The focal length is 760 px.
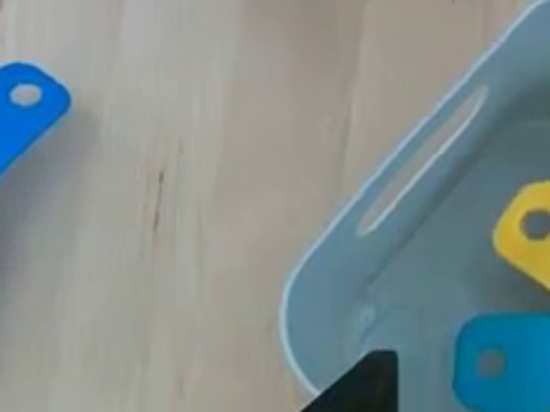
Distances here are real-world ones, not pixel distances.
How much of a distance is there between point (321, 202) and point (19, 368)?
0.396ft

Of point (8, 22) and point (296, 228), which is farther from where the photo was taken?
point (8, 22)

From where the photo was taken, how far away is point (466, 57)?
28.7cm

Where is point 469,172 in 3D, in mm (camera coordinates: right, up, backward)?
(71, 12, -270)

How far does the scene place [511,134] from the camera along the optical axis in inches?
10.72

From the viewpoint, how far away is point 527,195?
0.224m

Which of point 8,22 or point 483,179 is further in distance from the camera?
point 8,22

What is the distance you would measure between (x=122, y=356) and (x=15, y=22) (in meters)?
0.139

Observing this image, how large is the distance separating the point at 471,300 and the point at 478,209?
0.034 metres

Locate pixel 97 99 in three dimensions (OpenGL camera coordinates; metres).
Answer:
(-0.065, 0.040, -0.303)

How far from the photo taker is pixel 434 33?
0.291 m

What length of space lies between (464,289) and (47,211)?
0.154 meters

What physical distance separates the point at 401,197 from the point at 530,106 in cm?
7.6

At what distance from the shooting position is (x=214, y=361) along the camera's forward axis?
27.0cm

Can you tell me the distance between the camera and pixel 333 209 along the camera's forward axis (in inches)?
10.98

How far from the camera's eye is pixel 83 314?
0.924 ft

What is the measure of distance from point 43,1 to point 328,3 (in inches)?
4.39

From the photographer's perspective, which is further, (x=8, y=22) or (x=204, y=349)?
(x=8, y=22)

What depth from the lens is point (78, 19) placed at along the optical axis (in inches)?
12.34

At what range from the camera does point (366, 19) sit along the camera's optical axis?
0.974 feet

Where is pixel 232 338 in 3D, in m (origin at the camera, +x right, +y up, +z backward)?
(-0.014, -0.047, -0.271)
